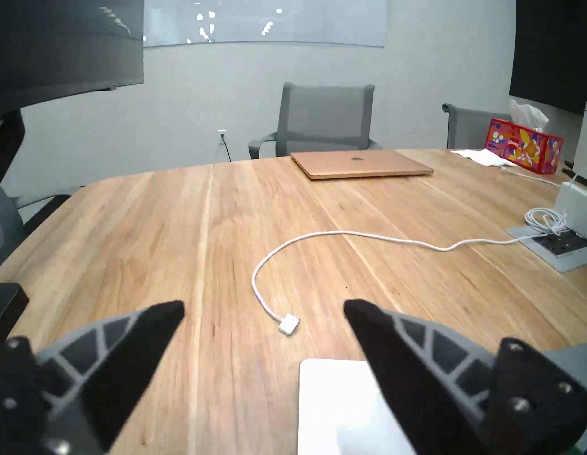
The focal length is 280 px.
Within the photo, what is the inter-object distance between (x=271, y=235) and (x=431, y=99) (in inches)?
111.95

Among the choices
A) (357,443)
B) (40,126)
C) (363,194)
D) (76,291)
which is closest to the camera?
(357,443)

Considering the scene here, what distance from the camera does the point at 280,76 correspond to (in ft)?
7.157

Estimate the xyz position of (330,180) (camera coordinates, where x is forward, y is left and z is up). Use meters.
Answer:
(0.601, -0.083, 0.103)

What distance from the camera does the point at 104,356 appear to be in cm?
6.4

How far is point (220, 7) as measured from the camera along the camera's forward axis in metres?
1.823

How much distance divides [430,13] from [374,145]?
76.71 inches

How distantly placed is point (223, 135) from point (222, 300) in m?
2.258

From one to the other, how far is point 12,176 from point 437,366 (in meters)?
3.164

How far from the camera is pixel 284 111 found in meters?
1.389

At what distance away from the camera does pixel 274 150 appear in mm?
2363

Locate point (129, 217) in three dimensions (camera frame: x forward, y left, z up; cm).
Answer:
(43.2, 27.7, 1.8)

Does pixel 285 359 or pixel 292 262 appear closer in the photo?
pixel 285 359

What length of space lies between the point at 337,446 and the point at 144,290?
241 millimetres

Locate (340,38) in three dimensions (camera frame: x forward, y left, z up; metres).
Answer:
(2.128, -0.400, 1.535)

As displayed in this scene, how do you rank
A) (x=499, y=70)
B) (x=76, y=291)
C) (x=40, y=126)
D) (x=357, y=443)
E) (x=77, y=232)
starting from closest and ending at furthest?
(x=357, y=443) → (x=76, y=291) → (x=77, y=232) → (x=40, y=126) → (x=499, y=70)

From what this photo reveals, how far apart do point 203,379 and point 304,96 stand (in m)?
1.396

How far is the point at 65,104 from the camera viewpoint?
183.8cm

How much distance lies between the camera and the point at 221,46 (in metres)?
1.965

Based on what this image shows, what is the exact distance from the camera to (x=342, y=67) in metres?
2.255

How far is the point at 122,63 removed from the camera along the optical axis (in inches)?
20.01
